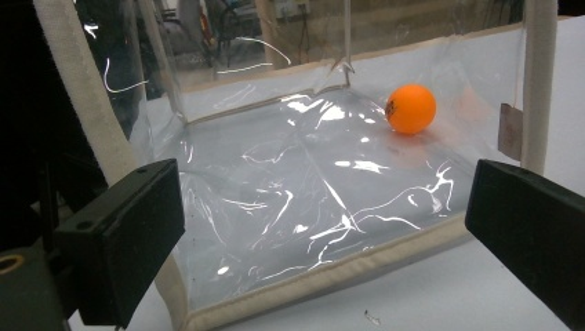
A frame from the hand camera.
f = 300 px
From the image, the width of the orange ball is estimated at 4.0 centimetres.
